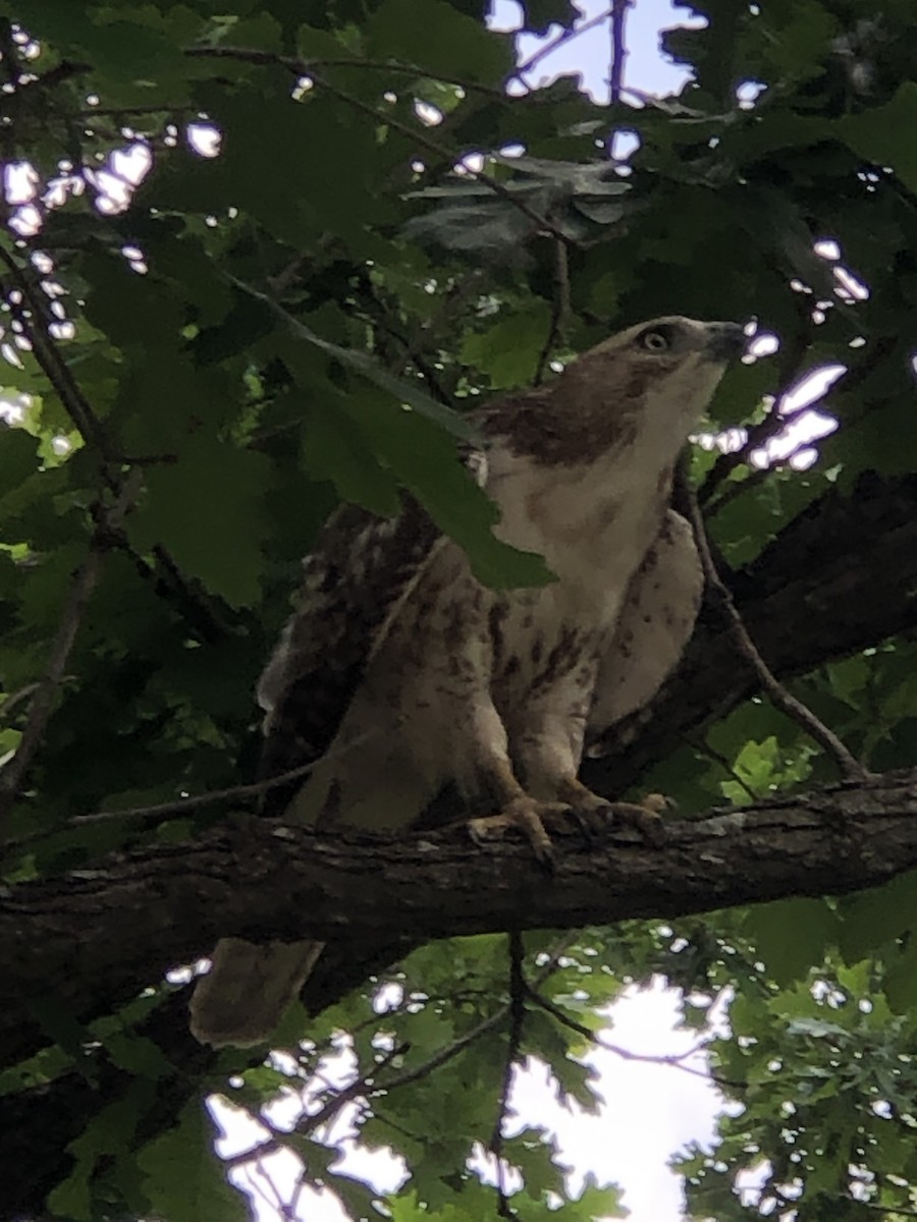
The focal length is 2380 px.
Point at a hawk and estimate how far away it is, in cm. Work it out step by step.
Location: (479, 649)
Edges: (196, 1035), (719, 326)
Apparent size = √((719 − 196)² + (1035 − 326)²) = 881 px
Physical size ≈ 50.2 cm
Distance = focal length × physical size ÷ apparent size = 2380 × 50.2 ÷ 881 = 135.6 cm
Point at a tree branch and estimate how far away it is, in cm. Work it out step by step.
Location: (759, 662)
Edges: (686, 489), (852, 777)
Apparent size = √((852 − 686)² + (777 − 489)²) = 332 px
Physical size ≈ 17.4 cm
Distance = focal length × physical size ÷ apparent size = 2380 × 17.4 ÷ 332 = 124.7 cm
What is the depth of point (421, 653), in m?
1.356
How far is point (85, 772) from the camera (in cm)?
127.6
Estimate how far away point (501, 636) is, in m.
1.373
